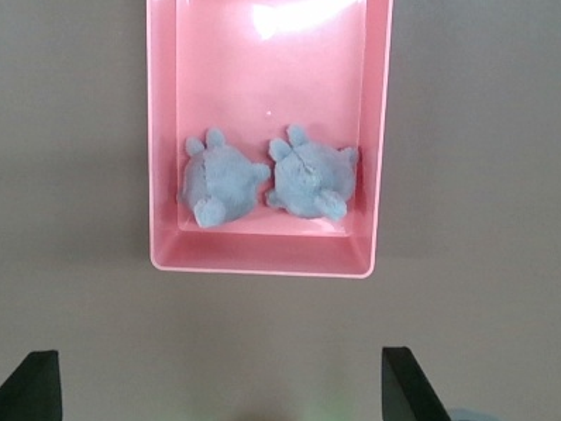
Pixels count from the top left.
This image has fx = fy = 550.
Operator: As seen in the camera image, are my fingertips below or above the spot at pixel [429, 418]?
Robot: above
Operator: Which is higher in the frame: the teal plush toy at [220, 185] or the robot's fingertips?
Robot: the teal plush toy at [220, 185]
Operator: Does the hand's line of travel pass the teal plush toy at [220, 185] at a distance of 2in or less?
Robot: yes
